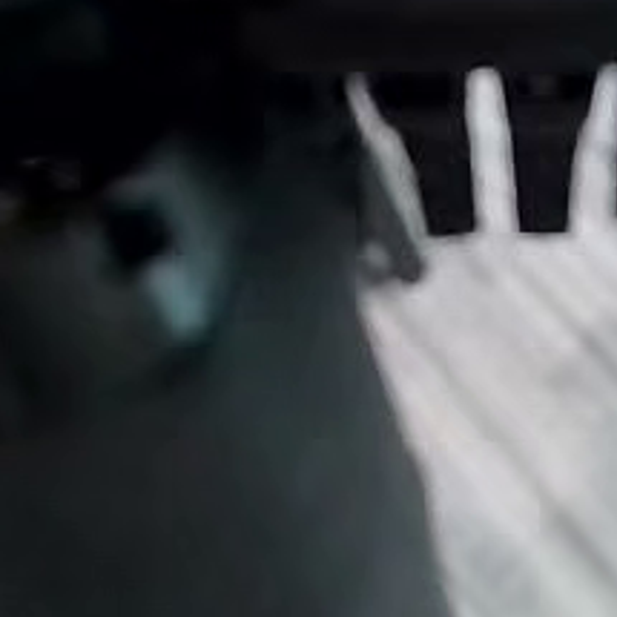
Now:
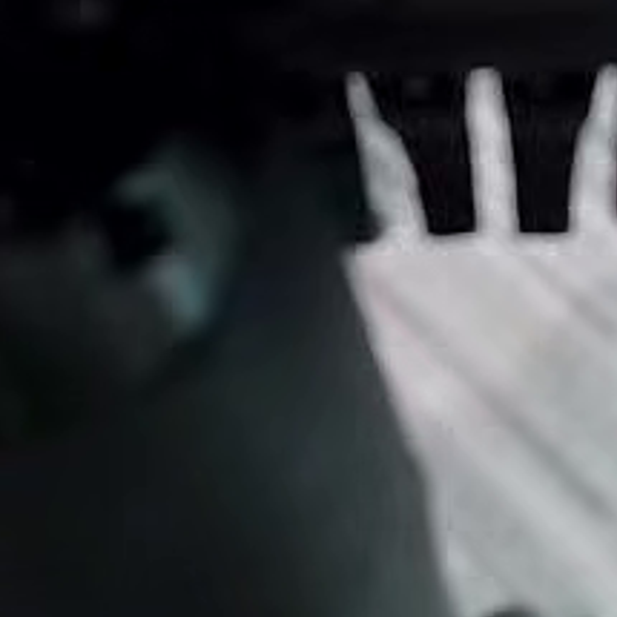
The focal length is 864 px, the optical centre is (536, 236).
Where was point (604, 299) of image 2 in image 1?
out of view
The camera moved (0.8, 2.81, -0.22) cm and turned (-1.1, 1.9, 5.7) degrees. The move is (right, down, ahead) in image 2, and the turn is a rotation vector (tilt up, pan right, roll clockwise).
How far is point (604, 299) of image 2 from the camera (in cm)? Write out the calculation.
Same point in image 1: out of view, so can't triangulate
Depth by eye ~ 65.0 cm
